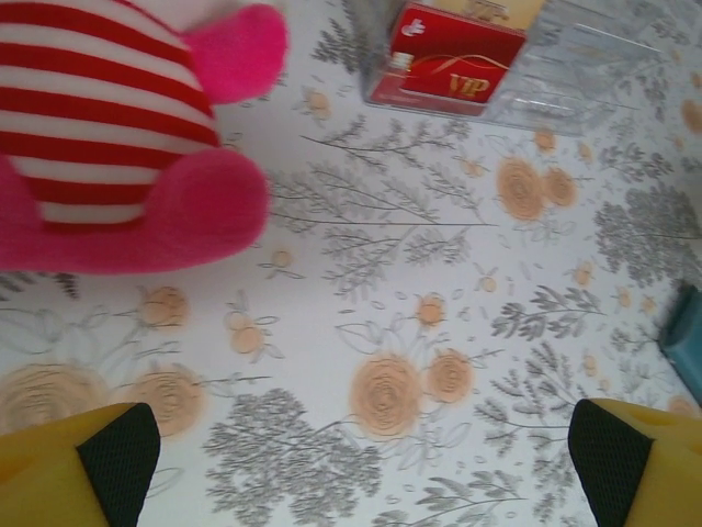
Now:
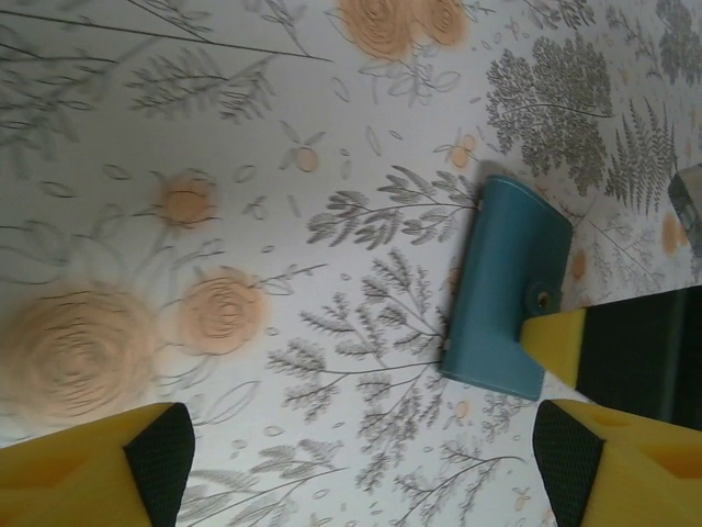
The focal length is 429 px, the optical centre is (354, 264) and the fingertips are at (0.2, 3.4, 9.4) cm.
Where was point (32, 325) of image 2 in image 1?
[366, 375]
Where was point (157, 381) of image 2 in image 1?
[419, 415]
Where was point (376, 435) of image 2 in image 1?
[545, 477]
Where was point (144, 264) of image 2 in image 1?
[412, 345]
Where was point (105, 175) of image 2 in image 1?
[396, 297]
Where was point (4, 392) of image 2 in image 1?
[355, 410]
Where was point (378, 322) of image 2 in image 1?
[538, 391]
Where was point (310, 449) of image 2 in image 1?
[502, 478]
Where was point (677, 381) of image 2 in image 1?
out of view
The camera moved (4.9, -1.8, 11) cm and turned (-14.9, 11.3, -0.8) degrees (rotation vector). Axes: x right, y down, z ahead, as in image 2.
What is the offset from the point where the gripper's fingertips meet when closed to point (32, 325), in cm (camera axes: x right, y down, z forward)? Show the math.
Same point in image 1: (366, 375)
Lens distortion: small
Without the rotation = (366, 375) rotated by (14.9, -11.3, 0.8) degrees = (280, 261)
Parallax in x = 280 - 32 = 248 px
Pixels from centre = 280 - 354 = -74 px
Depth = (focal length * move right - pixels from centre * move ahead) / parallax = (429 * 4.9 - (-74) * 11) / 248 = (2102.1 - (-814)) / 248 = 2916.1 / 248 = 11.8 cm
Right of the camera = (x - centre x) * depth / focal length = (32 - 354) * 11.8 / 429 = -8.9 cm
Down from the camera = (y - centre y) * depth / focal length = (325 - 264) * 11.8 / 429 = 1.7 cm
Offset = (right, down, depth) - fingertips = (-8.9, 1.7, 11.8) - (0.2, 3.4, 9.4) = (-9.1, -1.7, 2.4) cm
Is that point where the fingertips would close? no
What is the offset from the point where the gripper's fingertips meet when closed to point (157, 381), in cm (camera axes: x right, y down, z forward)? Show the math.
Same point in image 1: (419, 415)
Lens distortion: small
Without the rotation = (419, 415) rotated by (14.9, -11.3, 0.8) degrees = (331, 297)
Parallax in x = 331 - 157 = 174 px
Pixels from centre = 331 - 354 = -23 px
Depth = (focal length * move right - pixels from centre * move ahead) / parallax = (429 * 4.9 - (-23) * 11) / 174 = (2102.1 - (-253)) / 174 = 2355.1 / 174 = 13.5 cm
Right of the camera = (x - centre x) * depth / focal length = (157 - 354) * 13.5 / 429 = -6.2 cm
Down from the camera = (y - centre y) * depth / focal length = (381 - 264) * 13.5 / 429 = 3.7 cm
Offset = (right, down, depth) - fingertips = (-6.2, 3.7, 13.5) - (0.2, 3.4, 9.4) = (-6.4, 0.3, 4.1) cm
Is that point where the fingertips would close? no
